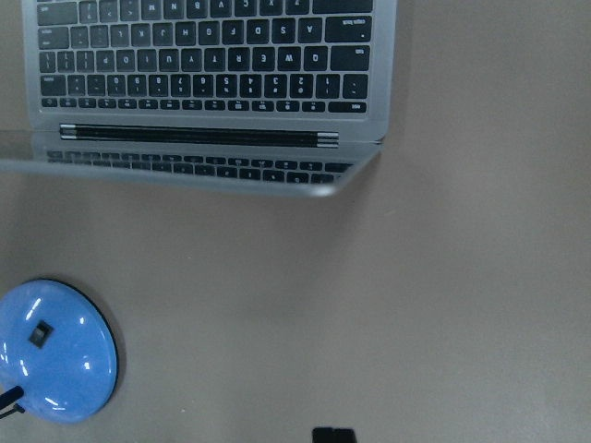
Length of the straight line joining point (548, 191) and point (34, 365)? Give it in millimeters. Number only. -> 462
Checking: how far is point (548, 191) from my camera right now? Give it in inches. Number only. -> 11.2
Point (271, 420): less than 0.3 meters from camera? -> No
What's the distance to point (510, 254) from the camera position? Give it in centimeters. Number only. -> 29.8
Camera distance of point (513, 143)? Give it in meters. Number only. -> 0.286
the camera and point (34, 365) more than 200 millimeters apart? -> Yes
